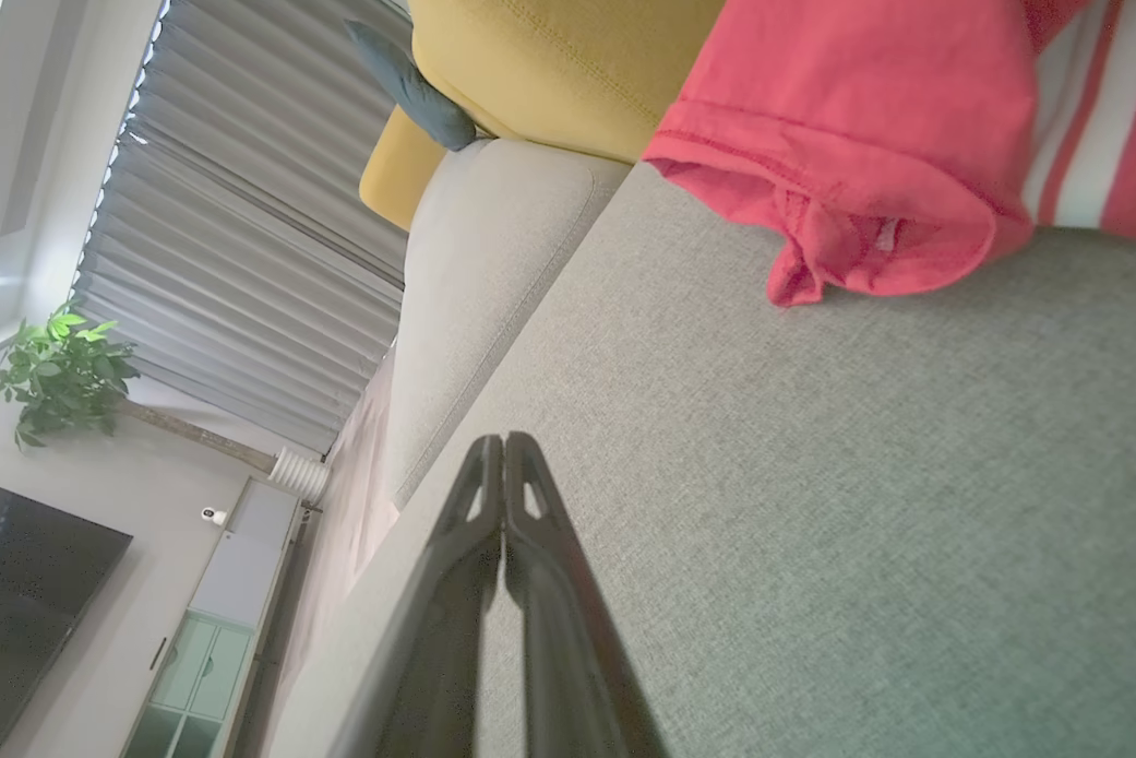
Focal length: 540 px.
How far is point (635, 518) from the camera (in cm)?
21.9
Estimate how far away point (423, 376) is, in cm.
79.5
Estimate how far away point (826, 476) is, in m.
0.161
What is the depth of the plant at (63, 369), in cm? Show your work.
Physical size ≈ 71.3 cm
Edges: (53, 313), (74, 432)
Size in pixels = √((74 − 53)² + (432 − 313)²) = 121 px
Distance from the camera = focal length × physical size / size in pixels = 540 × 71.3 / 121 = 318.2 cm
